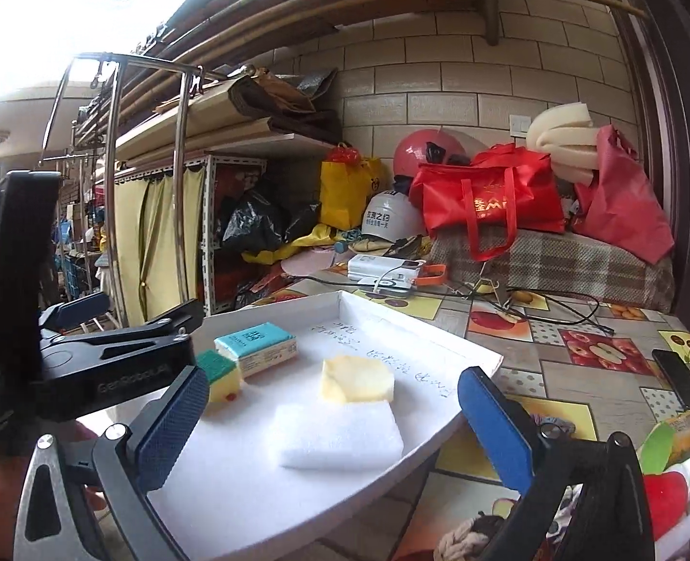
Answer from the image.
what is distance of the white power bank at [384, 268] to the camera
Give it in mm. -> approximately 580 mm
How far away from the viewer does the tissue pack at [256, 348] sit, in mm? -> approximately 276 mm
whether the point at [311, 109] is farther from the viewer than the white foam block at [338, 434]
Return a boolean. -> true
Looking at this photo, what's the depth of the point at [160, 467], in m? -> approximately 0.061 m
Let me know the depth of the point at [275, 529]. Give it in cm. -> approximately 12.3 cm
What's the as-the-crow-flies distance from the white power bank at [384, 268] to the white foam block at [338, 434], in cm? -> approximately 42.2 cm
